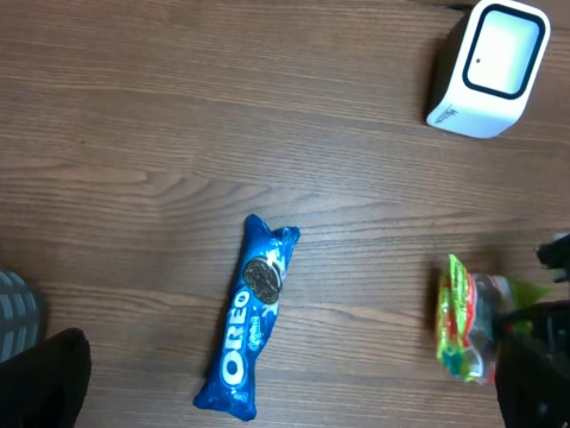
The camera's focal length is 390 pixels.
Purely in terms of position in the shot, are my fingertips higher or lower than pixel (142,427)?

higher

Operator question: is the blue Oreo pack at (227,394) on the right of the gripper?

no

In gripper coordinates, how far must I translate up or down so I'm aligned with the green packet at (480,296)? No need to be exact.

down by 0.17 m

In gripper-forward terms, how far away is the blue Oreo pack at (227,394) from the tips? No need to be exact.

0.18 m

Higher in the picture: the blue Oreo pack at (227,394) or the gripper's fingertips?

the gripper's fingertips

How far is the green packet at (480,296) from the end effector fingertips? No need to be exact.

0.36 m

